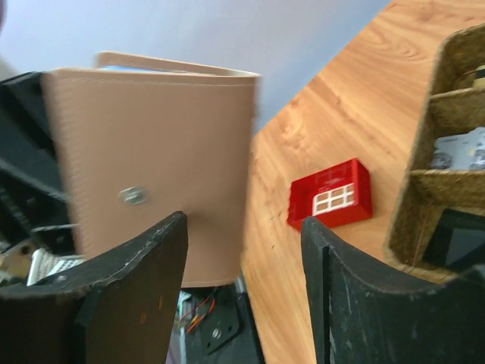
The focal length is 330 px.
### Is the metal snap stud at pixel [133, 196]'s pixel column index in the image lower than the red grid-patterned block at pixel [331, 193]'s?
A) yes
B) no
A

### Poking the red grid-patterned block at pixel [331, 193] so it moves away from the image's vertical centre line: left or right side?
A) right
B) left
B

### Would someone who claims the metal snap stud at pixel [133, 196] lies left of the image centre be mistaken?
A) yes
B) no
B

